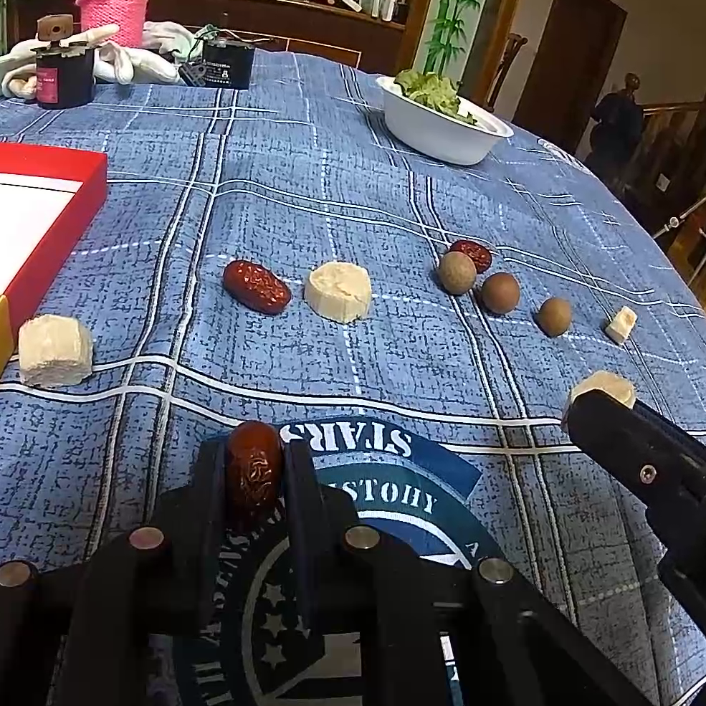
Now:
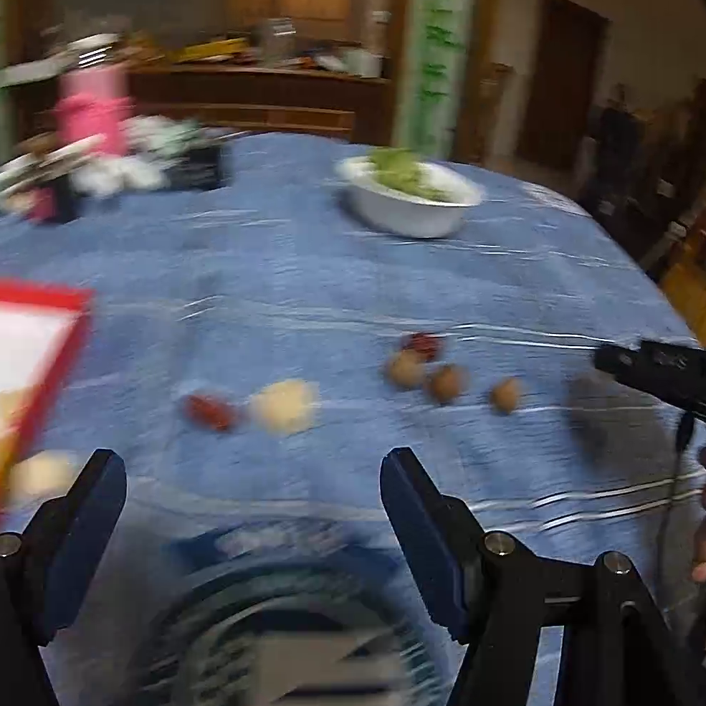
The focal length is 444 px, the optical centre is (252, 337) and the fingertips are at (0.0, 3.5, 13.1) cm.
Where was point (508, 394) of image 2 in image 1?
[558, 316]
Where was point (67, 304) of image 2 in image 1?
[81, 168]
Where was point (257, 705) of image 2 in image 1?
[328, 653]
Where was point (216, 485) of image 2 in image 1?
[259, 368]
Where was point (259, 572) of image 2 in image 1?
[321, 476]
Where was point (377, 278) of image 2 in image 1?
[413, 187]
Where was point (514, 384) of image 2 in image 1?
[560, 307]
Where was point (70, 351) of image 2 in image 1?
[81, 218]
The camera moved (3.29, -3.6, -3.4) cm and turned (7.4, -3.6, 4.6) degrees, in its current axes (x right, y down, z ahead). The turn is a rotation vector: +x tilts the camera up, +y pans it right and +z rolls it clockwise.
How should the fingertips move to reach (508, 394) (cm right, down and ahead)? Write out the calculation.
Same point in image 1: (558, 316)
Lens distortion: too large to triangulate
Estimated depth ≈ 23.1 cm
Right of the camera ≈ 15.3 cm
Down from the camera ≈ 3.4 cm
Offset = (right, down, depth) - fingertips = (15.3, 3.4, 23.1) - (0.0, 3.5, 13.1) = (15.3, -0.1, 10.0) cm
Between the fingers? no
